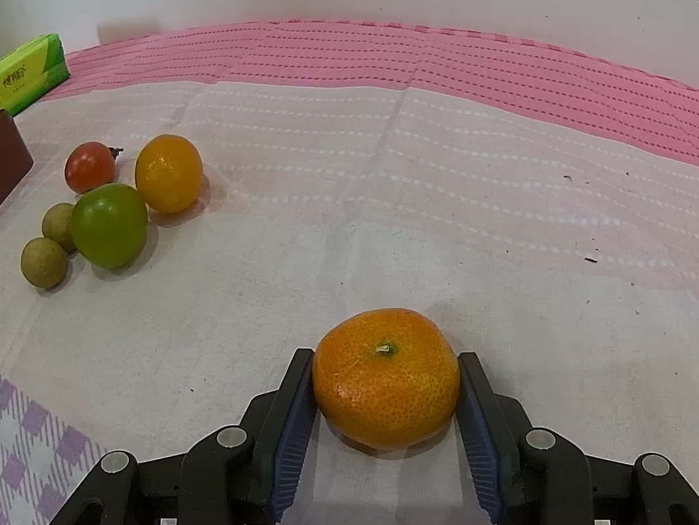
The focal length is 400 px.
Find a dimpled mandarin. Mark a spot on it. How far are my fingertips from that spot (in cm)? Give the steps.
Where the fingertips would meet: pixel (386, 369), depth ≈ 12.9 cm
Dimpled mandarin: pixel (386, 378), depth ≈ 9.5 cm
Ahead = object depth - fingertip depth = 9.5 - 12.9 = -3.4 cm
Right of the fingertips ≈ 0.0 cm
Down from the fingertips ≈ -0.7 cm
Distance = √(ahead² + right² + down²) = √((-3.4)² + 0.0² + (-0.7)²) = 3.5 cm
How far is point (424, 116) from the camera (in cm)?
22.6
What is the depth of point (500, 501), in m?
0.07
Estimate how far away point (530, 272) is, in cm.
15.5
